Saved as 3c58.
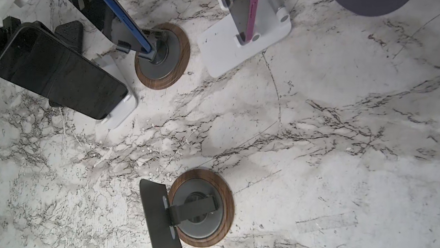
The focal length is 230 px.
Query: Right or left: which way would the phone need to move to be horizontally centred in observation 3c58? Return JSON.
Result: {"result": "right"}
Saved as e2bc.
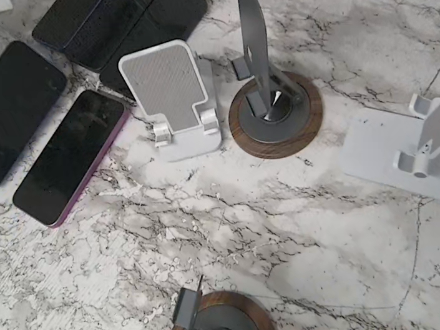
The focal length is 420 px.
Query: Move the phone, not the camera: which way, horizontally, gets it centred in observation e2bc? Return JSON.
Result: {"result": "right"}
